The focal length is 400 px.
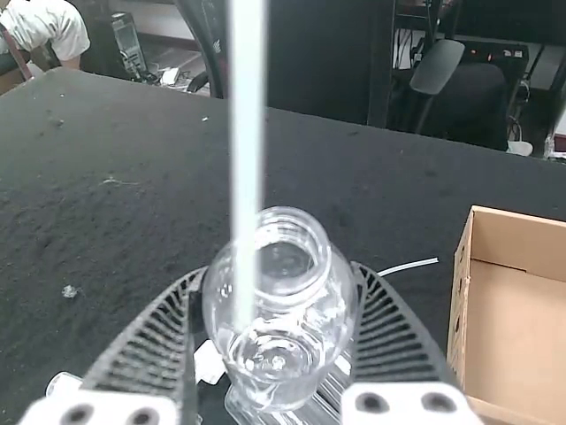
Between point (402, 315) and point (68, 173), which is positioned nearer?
point (402, 315)

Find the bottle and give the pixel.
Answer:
(276, 328)

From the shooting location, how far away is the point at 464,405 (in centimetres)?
7.5

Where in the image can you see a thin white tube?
[246,133]

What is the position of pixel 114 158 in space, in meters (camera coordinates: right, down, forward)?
(-0.168, -0.052, 0.416)

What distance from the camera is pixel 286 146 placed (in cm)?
40.5

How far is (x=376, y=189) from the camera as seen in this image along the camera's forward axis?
354mm

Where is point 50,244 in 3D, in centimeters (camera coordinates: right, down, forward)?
(-18.9, 3.0, 33.7)

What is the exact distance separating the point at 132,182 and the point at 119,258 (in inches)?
3.59

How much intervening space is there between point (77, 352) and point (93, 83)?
1.315 feet

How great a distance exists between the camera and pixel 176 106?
48.1 cm

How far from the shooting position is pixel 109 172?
400mm

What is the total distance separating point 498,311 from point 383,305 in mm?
226

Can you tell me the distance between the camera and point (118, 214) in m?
0.354

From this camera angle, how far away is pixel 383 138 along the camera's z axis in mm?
401

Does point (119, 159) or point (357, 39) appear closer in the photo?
point (119, 159)

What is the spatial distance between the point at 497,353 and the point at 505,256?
0.240ft

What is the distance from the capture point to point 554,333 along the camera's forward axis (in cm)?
27.3

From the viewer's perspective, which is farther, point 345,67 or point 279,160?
point 345,67
